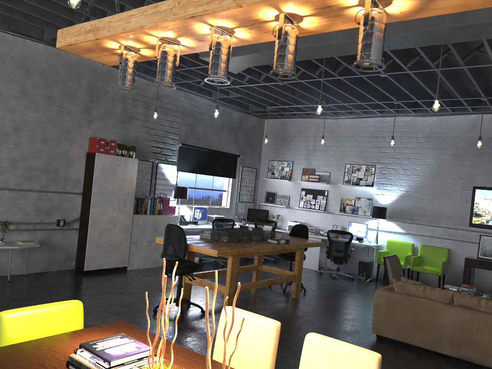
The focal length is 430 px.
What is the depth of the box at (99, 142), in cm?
726.1
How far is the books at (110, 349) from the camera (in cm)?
200.5
